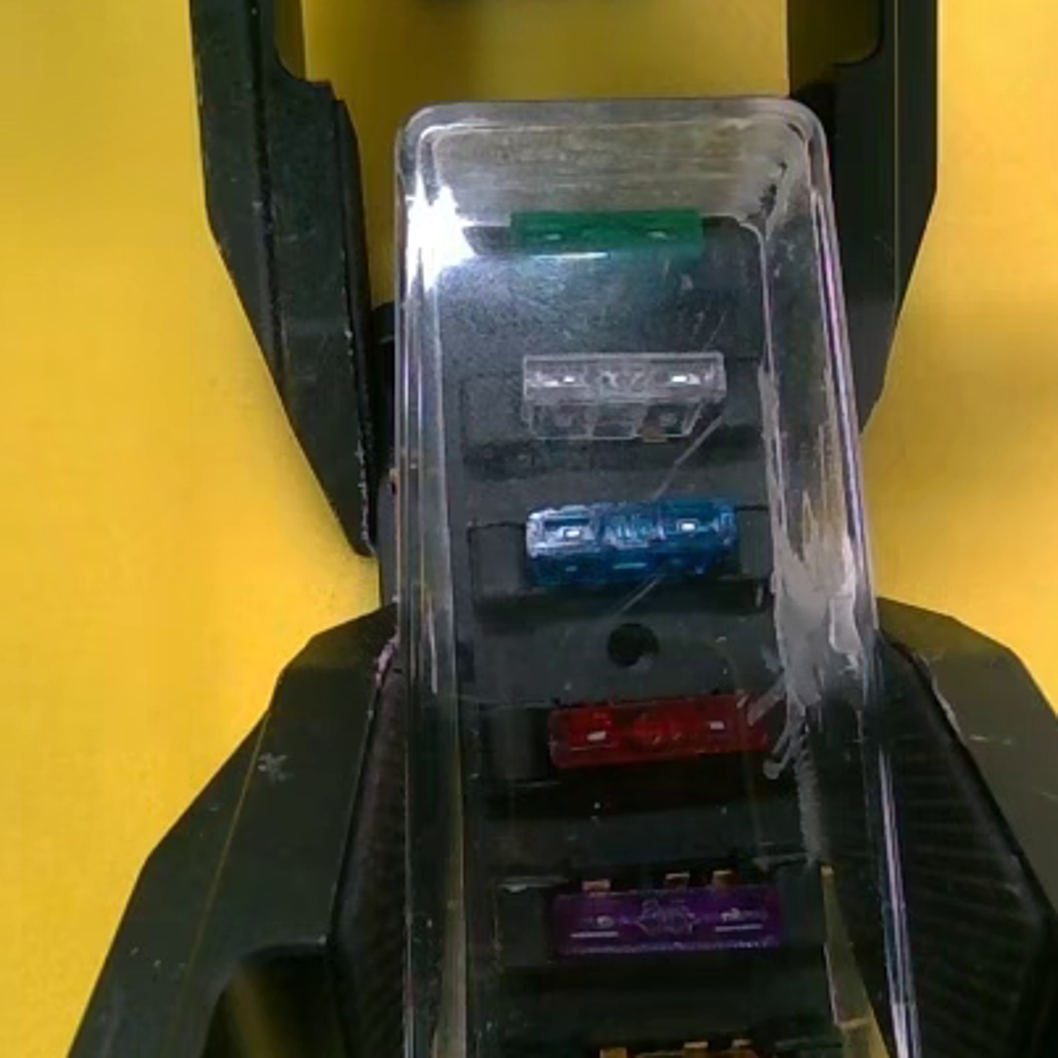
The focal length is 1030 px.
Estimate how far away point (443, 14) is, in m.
0.139
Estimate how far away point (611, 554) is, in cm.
8.7
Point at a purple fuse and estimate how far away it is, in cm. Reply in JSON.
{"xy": [722, 917], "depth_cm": 8.2}
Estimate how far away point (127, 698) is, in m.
0.120
